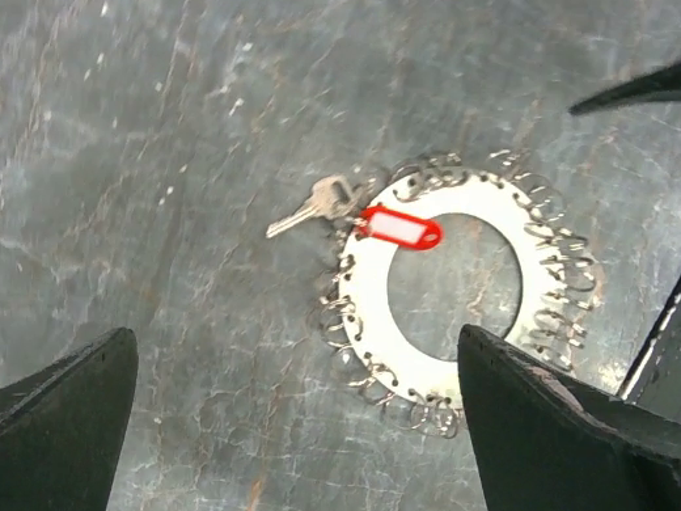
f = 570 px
In terms of depth, which comes first from the camera: the point at <250, 30> or the point at <625, 201>? Answer in a sentence.

Of the point at <625, 201> and the point at <250, 30>, the one nearer the lens is the point at <250, 30>.

I'd like to know the distance between the point at <185, 181> and the point at <625, 201>. I need it in cm. Round it. Answer in a sentence.

From the point at <185, 181> to the point at <625, 201> it is 27 centimetres.

What's the as-the-crow-flies distance from the point at <250, 30> to the point at <307, 223> (cm)? Round it. Answer in a sentence.

As the crow flies, the point at <250, 30> to the point at <307, 223> is 11 centimetres.

The point at <185, 181> — depth (cm)? Round it. Answer in a sentence.

The range from the camera to the point at <185, 181> is 30 centimetres.

